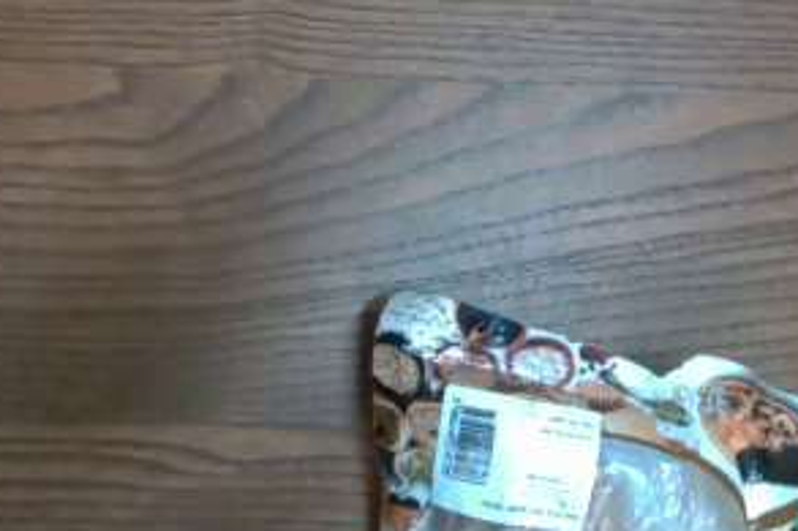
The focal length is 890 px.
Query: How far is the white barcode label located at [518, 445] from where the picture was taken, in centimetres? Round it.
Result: The white barcode label located at [518, 445] sits about 27 centimetres away.
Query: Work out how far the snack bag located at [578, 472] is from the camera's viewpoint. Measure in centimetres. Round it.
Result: It's roughly 27 centimetres from the lens.
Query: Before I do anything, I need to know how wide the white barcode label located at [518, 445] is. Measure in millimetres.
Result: I'd put it at 48 millimetres.
